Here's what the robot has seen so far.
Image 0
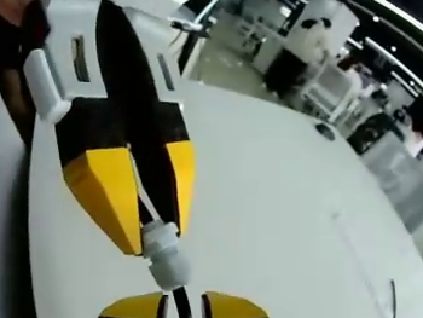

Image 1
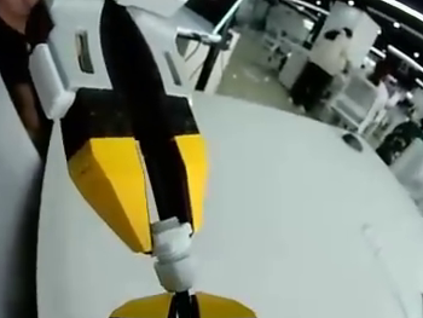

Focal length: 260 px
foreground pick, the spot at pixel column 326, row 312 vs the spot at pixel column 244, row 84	The spot at pixel column 326, row 312.
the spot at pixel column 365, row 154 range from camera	0.91 m.
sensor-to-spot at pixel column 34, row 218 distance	0.24 m.
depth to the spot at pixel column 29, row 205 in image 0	0.23 m.
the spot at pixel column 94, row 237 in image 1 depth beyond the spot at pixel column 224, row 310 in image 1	0.16 m.
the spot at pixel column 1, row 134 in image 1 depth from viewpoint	0.21 m.
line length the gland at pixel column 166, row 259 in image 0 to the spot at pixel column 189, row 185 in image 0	0.04 m.
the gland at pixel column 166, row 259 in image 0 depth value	0.11 m.
